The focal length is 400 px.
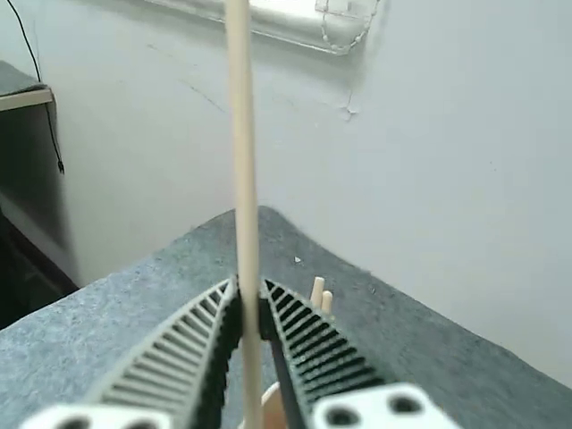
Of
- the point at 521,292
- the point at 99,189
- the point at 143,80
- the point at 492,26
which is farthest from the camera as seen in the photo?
the point at 99,189

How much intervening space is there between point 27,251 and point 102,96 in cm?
85.0

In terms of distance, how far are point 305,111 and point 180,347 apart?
417 mm

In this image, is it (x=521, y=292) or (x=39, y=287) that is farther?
(x=39, y=287)

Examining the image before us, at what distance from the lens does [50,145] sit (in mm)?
972

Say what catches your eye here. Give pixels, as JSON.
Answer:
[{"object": "upright chopstick", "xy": [239, 162]}]

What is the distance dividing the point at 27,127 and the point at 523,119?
1.099 m

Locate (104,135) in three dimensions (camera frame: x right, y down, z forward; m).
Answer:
(-0.357, -0.161, 0.800)

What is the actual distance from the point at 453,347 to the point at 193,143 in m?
0.451

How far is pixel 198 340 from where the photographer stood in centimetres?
9.5

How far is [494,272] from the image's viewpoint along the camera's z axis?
16.18 inches

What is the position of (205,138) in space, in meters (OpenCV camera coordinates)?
(-0.119, -0.117, 0.601)

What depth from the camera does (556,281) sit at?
0.379 m

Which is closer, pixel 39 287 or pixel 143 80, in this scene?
pixel 143 80

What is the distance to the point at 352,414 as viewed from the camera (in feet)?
0.238

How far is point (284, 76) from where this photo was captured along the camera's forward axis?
476 mm

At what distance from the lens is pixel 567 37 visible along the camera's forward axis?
30.4 centimetres

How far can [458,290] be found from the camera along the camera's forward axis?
0.442m
